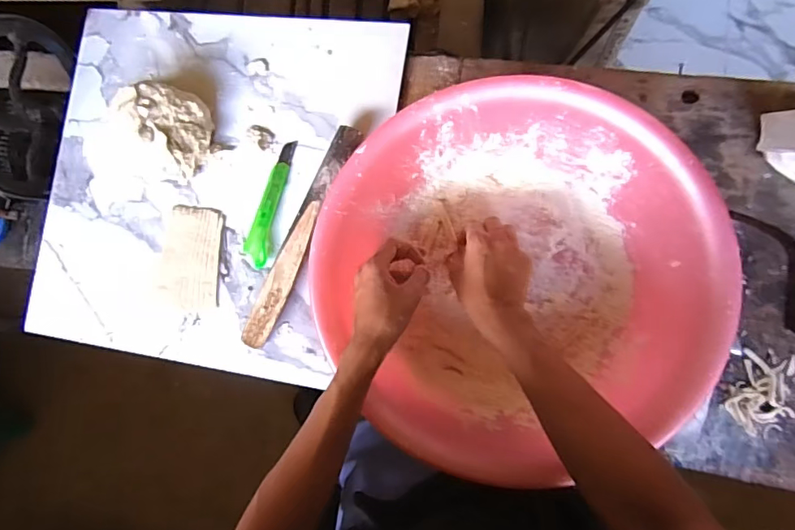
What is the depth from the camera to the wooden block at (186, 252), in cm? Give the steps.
Edge pixels: (193, 206), (184, 311)
True span across the line of sight ≈ 14.6 cm
Span in the image = √((193 - 184)² + (311 - 206)²) = 105 px
Focal length ≈ 490 px
Distance from the camera = focal length · true span / span in the image = 490 · 14.6 / 105 = 68.1 cm
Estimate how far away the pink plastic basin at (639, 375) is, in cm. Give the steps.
Edge pixels: (307, 281), (743, 281)
True span across the line of sight ≈ 49.7 cm
Span in the image = 743 - 307 = 436 px
Distance from the camera = focal length · true span / span in the image = 490 · 49.7 / 436 = 55.9 cm
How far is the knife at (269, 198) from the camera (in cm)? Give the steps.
Edge pixels: (285, 144), (256, 269)
True span across the line of sight ≈ 17.2 cm
Span in the image = √((285 - 256)² + (269 - 144)²) = 128 px
Distance from the camera = focal length · true span / span in the image = 490 · 17.2 / 128 = 65.8 cm
